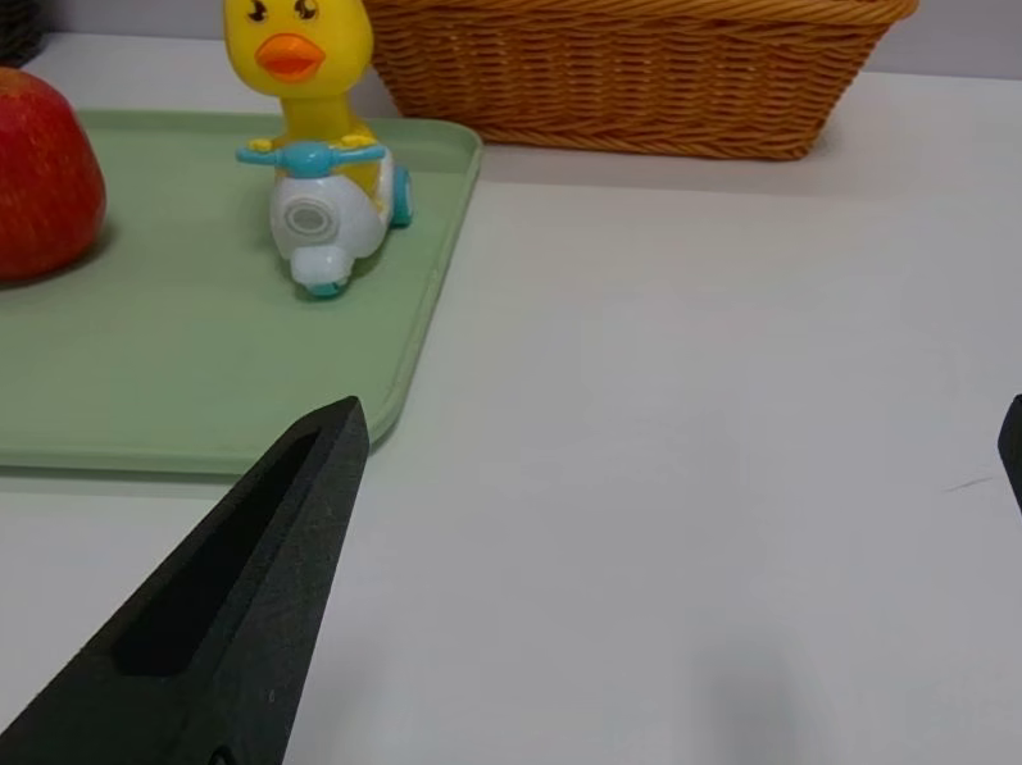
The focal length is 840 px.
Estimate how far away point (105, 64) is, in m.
0.53
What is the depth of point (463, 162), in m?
0.43
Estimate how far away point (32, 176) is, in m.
0.31
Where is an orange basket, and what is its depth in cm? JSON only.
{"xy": [685, 73], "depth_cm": 40.8}
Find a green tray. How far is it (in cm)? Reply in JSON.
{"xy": [144, 361], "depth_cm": 30.0}
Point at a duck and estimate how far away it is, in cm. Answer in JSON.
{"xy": [298, 32], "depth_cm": 28.3}
